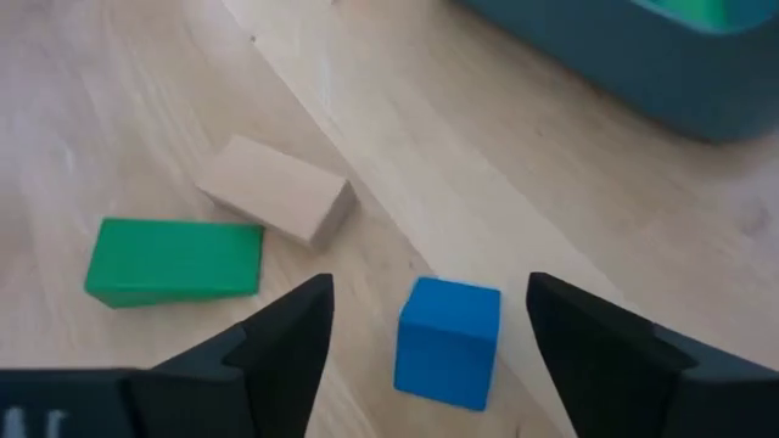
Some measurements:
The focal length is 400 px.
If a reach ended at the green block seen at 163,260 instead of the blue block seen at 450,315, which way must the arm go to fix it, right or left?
right
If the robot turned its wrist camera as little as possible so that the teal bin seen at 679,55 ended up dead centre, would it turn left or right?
right
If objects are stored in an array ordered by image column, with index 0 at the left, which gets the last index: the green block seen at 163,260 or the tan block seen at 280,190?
the tan block
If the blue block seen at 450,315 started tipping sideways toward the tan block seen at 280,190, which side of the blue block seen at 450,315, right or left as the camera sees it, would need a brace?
left
